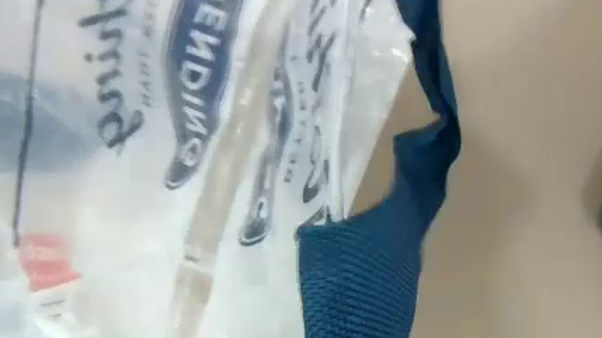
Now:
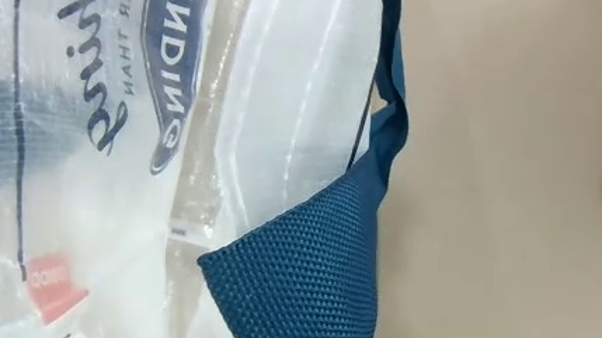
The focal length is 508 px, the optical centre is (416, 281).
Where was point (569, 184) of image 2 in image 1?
[549, 189]
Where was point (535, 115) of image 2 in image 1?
[518, 118]
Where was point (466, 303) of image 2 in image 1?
[434, 298]
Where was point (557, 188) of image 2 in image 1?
[536, 193]
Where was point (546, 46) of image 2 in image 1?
[536, 49]
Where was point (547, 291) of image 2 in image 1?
[518, 295]
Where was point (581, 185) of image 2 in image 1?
[562, 192]
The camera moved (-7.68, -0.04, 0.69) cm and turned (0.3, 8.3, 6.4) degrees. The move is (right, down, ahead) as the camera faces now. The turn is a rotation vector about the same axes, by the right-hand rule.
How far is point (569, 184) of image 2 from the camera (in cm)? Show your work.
Same point in image 1: (549, 189)
Lens distortion: too large to triangulate
Depth by eye ≈ 36.1 cm
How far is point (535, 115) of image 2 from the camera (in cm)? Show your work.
Same point in image 1: (518, 118)
Lens distortion: too large to triangulate
Depth by eye ≈ 34.9 cm
